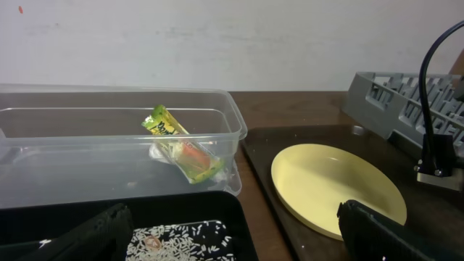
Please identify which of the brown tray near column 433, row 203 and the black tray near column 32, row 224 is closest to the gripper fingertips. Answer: black tray
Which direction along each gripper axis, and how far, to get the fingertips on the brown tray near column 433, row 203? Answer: right: 11.8 inches, down: 7.0 inches, forward: 7.7 inches
